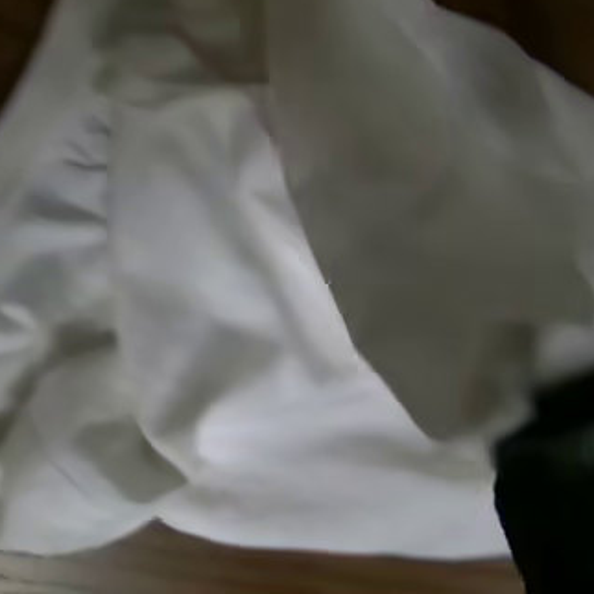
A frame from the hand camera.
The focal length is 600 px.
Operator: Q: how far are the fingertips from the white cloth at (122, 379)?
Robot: 11.2 cm.
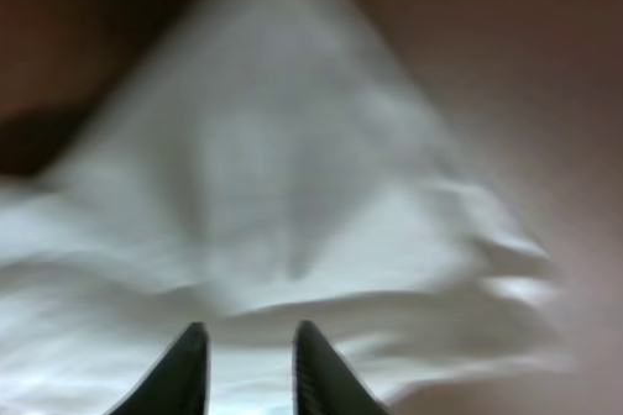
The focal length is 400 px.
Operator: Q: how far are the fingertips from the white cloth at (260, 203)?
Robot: 5.5 cm.
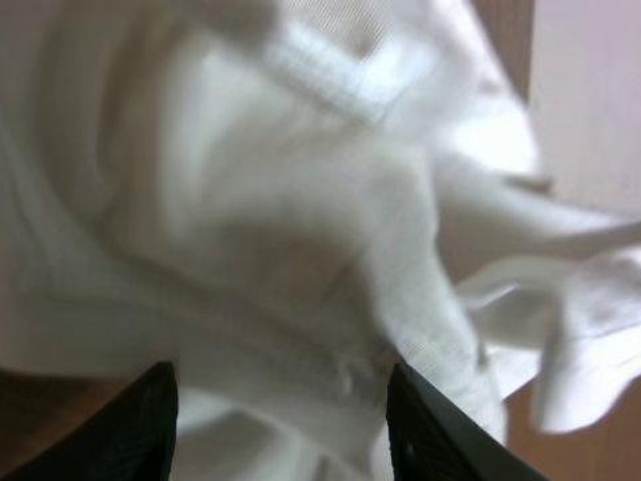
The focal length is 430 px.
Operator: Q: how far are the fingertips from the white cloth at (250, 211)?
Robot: 4.1 cm.
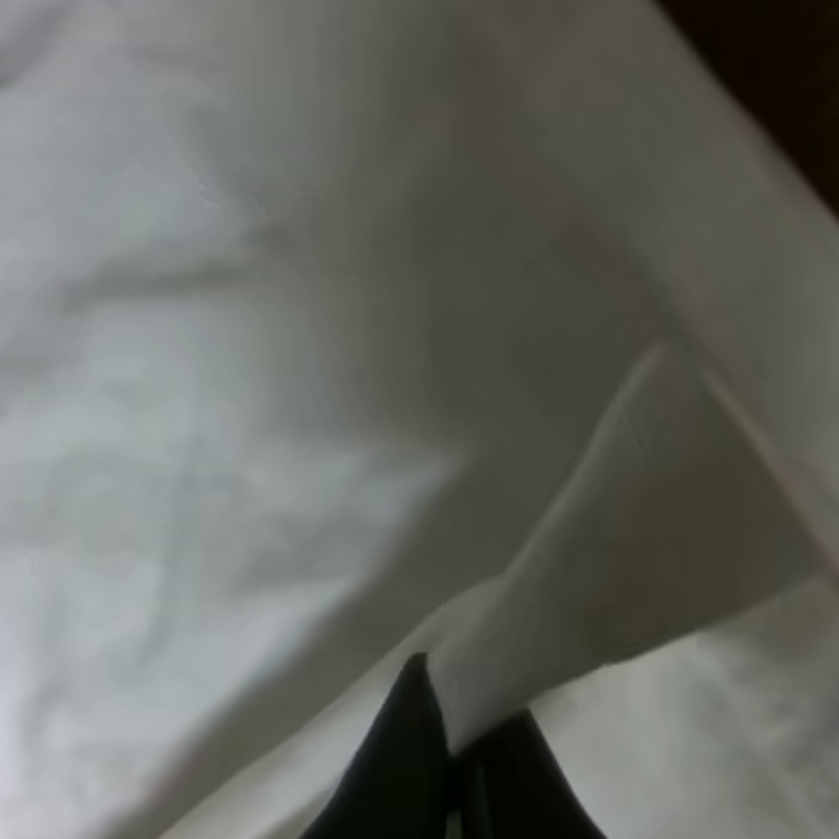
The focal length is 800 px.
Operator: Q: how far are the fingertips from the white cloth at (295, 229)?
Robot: 8.1 cm.
